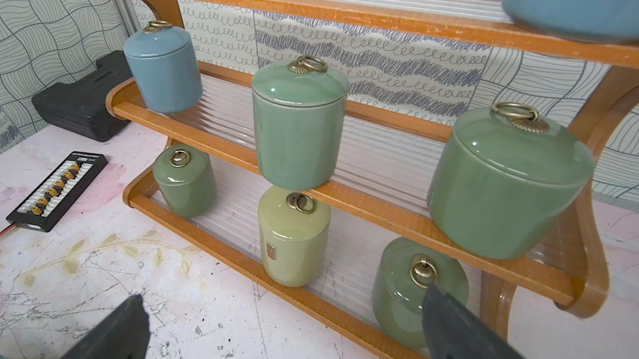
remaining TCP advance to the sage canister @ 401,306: 10.5 centimeters.
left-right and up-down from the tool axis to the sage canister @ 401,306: 10.3 centimeters right / 14.5 centimeters down.
